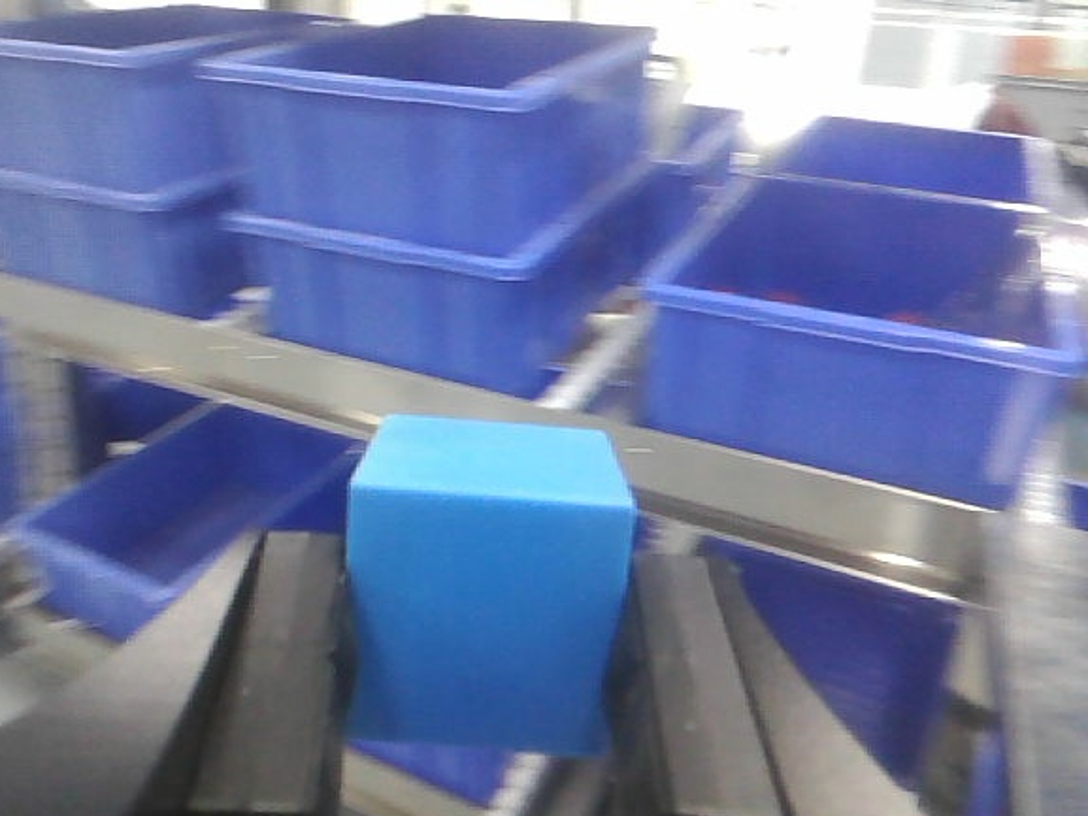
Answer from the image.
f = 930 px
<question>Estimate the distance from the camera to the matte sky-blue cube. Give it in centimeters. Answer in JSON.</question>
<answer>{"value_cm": 10.7}</answer>
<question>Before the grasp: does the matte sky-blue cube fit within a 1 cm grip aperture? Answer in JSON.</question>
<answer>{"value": false}</answer>
